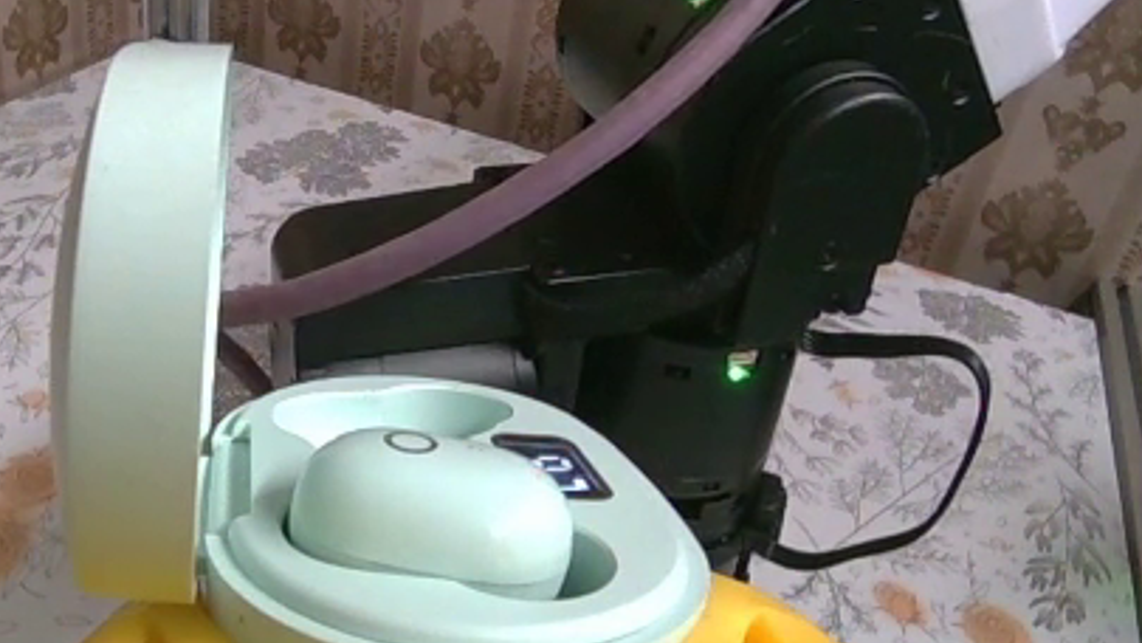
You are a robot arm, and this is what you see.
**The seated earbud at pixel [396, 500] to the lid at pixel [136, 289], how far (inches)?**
The distance is about 0.9 in.

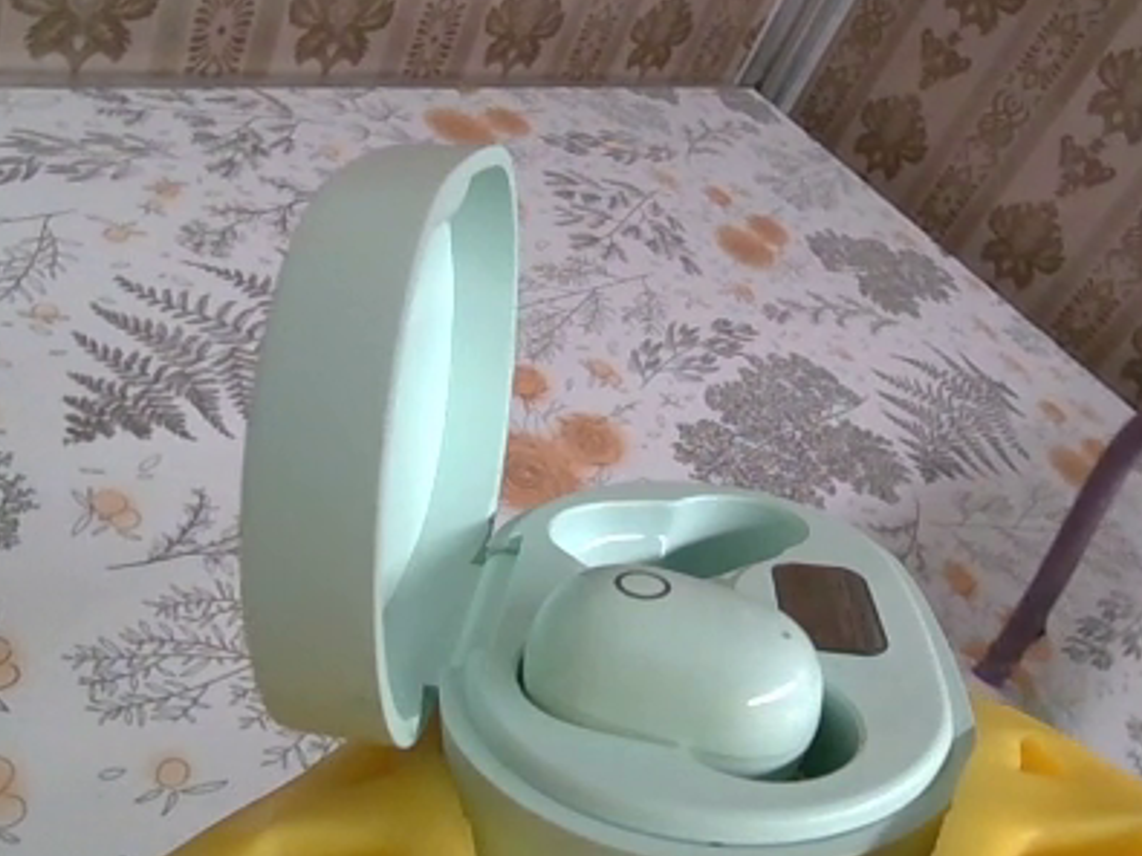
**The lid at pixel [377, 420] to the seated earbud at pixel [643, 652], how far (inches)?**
The distance is about 1.0 in.

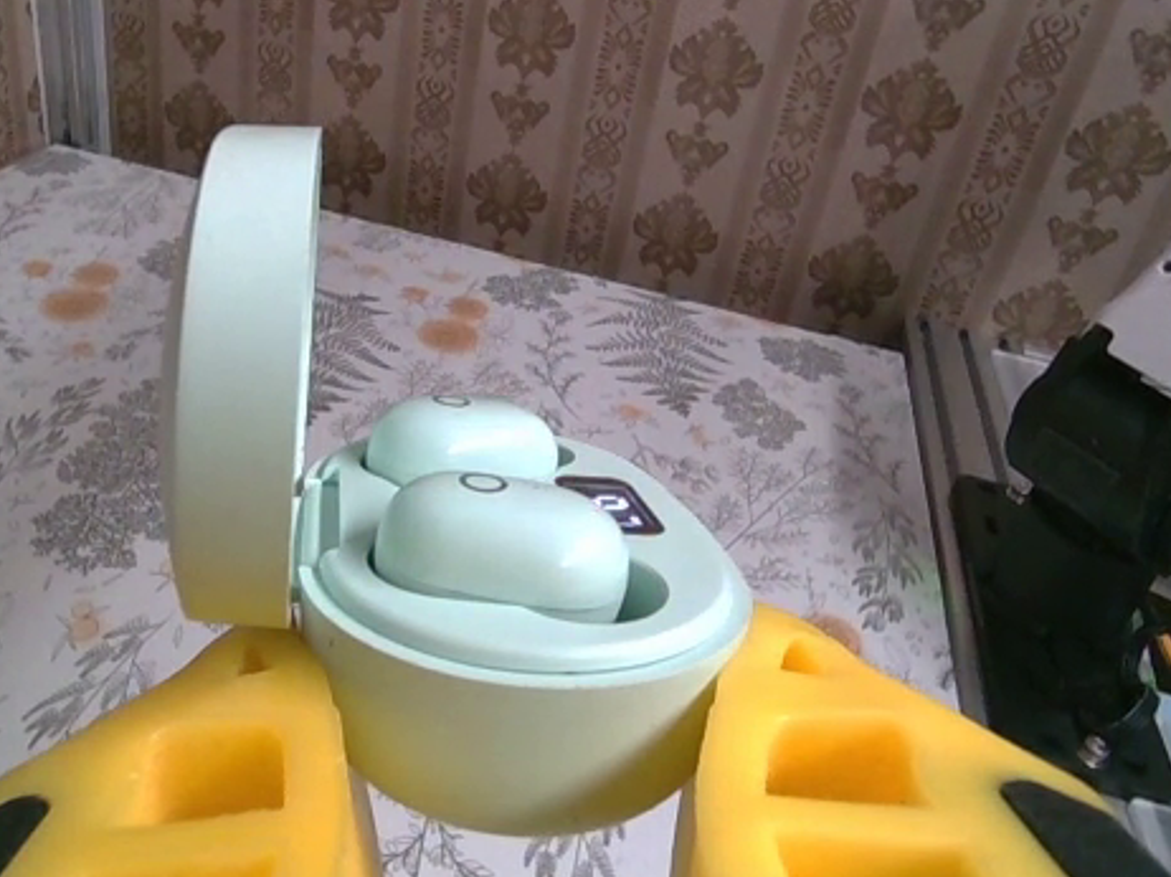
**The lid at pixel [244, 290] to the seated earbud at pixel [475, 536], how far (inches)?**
The distance is about 1.0 in.

